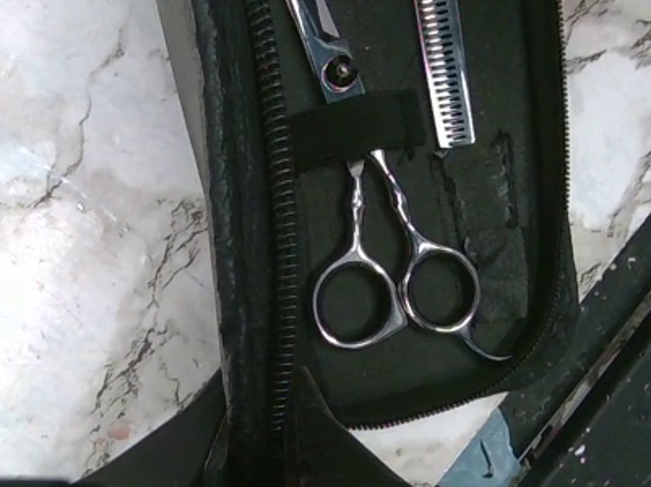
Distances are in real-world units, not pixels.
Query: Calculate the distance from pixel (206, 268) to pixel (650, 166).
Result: 0.147 m
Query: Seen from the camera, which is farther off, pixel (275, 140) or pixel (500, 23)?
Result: pixel (500, 23)
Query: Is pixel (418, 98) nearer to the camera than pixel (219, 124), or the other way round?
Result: pixel (219, 124)
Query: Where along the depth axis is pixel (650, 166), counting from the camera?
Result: 0.215 m
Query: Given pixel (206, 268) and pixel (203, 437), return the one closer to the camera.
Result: pixel (203, 437)
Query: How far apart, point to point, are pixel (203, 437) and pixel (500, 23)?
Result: 0.154 m
